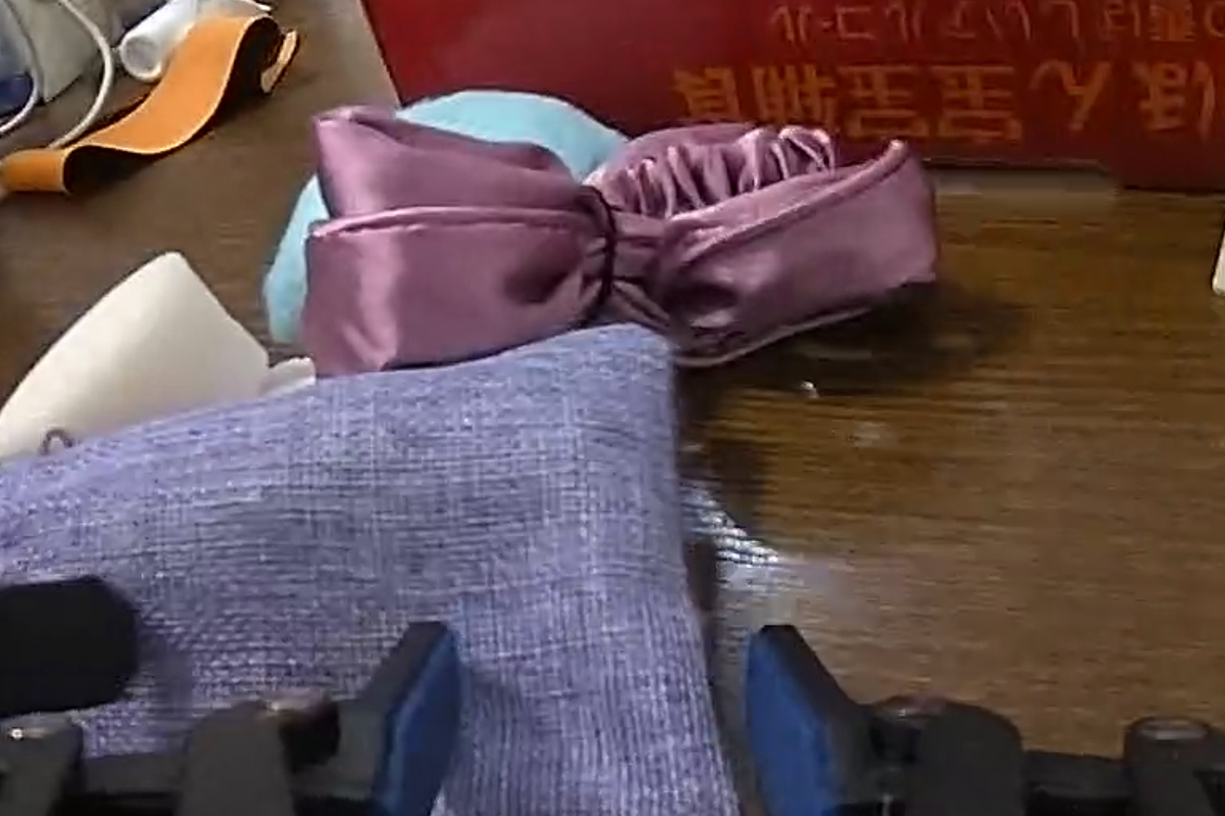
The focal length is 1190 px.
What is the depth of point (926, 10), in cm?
24.6
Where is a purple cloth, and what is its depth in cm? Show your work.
Position in the image: (727, 240)
Edge pixels: (309, 241), (934, 241)
Apparent size = 934 - 309 = 625 px
Actual size ≈ 11.7 cm
Depth = focal length × actual size / apparent size = 1190 × 11.7 / 625 = 22.3 cm
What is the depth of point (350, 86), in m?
0.44
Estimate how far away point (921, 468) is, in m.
0.20
